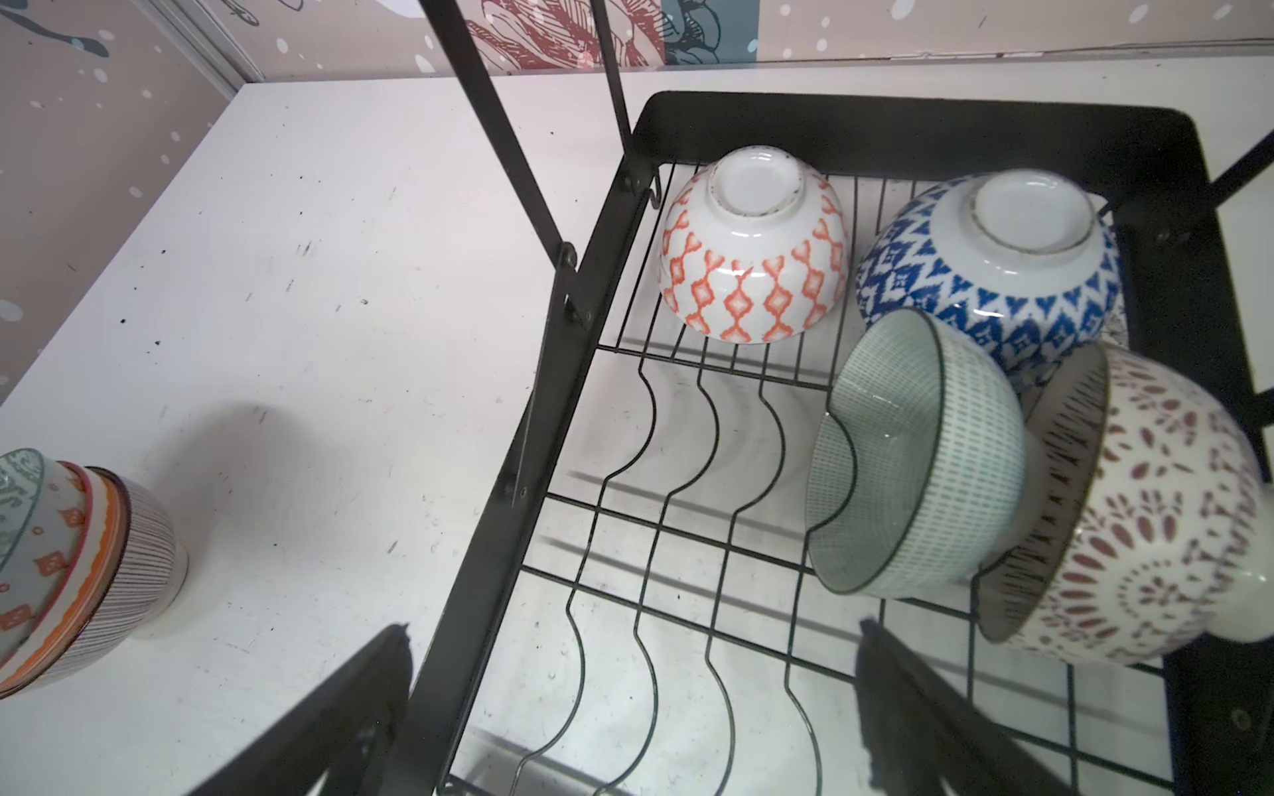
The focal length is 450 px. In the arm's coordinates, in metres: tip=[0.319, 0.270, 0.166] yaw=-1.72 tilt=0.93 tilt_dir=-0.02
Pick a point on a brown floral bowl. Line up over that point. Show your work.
Brown floral bowl: at (1121, 573)
Going straight down, the gripper lands at: (685, 636)
Offset right in the picture ≈ 0.129 m
Offset up in the picture ≈ 0.018 m
Picture right, in the arm's axes = (cos(yaw), sin(yaw)) = (cos(-1.72), sin(-1.72)) = (-0.149, -0.989)
Picture up, in the arm's axes = (-sin(yaw), cos(yaw)) = (0.989, -0.149)
Move = offset right × picture right + offset up × picture up = 0.129 × (-0.149, -0.989) + 0.018 × (0.989, -0.149) = (-0.001, -0.130) m
Goal = tip + move = (0.319, 0.270) + (-0.001, -0.130) = (0.318, 0.140) m
Length of the move = √((-0.001)² + (-0.130)²) = 0.130 m
Lined up before the move (within 0.02 m)? 0.130 ≥ 0.02, so no
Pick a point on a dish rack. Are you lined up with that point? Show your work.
Dish rack: at (639, 659)
Going straight down, the gripper lands at: (685, 636)
Offset right in the picture ≈ -0.025 m
Offset up in the picture ≈ -0.010 m
Picture right, in the arm's axes = (cos(yaw), sin(yaw)) = (cos(-1.72), sin(-1.72)) = (-0.149, -0.989)
Picture up, in the arm's axes = (-sin(yaw), cos(yaw)) = (0.989, -0.149)
Move = offset right × picture right + offset up × picture up = -0.025 × (-0.149, -0.989) + (-0.010) × (0.989, -0.149) = (-0.006, 0.026) m
Goal = tip + move = (0.319, 0.270) + (-0.006, 0.026) = (0.313, 0.296) m
Length of the move = √((-0.006)² + 0.026²) = 0.027 m
Lined up (within 0.02 m)? 0.027 ≥ 0.02, so no
